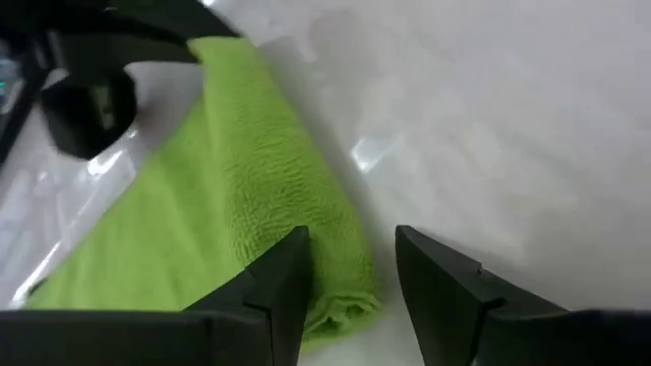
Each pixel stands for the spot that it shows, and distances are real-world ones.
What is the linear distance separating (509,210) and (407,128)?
4.6 centimetres

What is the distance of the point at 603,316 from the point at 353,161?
0.103 m

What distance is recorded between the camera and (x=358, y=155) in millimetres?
134

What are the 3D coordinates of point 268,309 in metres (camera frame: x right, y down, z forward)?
(-0.010, 0.021, 0.057)

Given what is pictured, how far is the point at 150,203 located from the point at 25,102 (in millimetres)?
353

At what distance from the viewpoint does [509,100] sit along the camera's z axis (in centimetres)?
10.6

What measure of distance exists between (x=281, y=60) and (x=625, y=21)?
135 millimetres

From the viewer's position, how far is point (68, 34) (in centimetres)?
15.5

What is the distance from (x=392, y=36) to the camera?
0.445 feet

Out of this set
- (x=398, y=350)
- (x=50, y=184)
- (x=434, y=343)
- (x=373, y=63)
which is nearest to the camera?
(x=434, y=343)

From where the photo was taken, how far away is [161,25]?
15.2 cm

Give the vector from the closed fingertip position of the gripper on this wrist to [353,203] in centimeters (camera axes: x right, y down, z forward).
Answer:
(0.0, -1.2, 2.2)

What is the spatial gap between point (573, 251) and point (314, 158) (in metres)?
0.090

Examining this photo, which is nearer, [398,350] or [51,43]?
[398,350]

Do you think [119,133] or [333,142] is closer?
[333,142]

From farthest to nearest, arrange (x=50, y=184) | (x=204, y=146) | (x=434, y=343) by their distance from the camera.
(x=50, y=184), (x=204, y=146), (x=434, y=343)

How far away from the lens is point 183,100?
0.214 metres

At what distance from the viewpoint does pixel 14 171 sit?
1.346ft

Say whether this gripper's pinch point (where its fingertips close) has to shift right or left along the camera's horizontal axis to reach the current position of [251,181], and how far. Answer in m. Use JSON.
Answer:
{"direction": "left", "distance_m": 0.040}

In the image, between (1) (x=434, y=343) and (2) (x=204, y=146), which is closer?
(1) (x=434, y=343)

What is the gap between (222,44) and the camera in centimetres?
15.5

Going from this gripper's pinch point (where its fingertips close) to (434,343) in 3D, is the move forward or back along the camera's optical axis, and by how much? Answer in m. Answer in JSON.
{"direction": "back", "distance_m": 0.025}

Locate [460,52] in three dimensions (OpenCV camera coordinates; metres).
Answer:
(0.048, -0.048, 0.118)

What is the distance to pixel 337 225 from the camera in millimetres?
120

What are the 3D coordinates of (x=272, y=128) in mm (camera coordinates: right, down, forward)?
(-23, -24, 137)

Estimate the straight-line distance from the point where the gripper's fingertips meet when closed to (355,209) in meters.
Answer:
0.020
